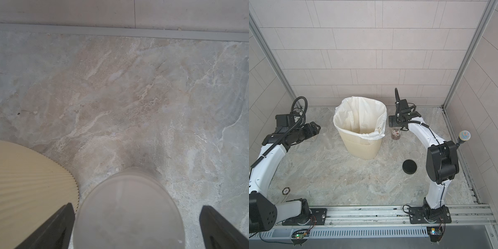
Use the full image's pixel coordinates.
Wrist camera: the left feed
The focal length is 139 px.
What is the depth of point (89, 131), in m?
0.266
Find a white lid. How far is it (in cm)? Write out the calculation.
Position in the image: (128, 215)
Edge pixels: (78, 208), (178, 208)
Span in pixels = 178 − 78 = 100 px
Actual span ≈ 6.1 cm
Depth = focal length × actual span ÷ span in pixels = 139 × 6.1 ÷ 100 = 8.5 cm
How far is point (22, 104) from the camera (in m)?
0.286
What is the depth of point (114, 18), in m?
0.299
